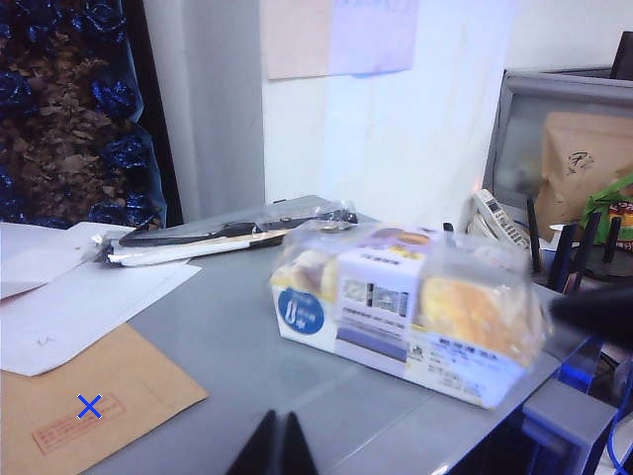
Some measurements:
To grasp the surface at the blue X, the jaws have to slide left.
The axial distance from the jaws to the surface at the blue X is 8.1 centimeters.
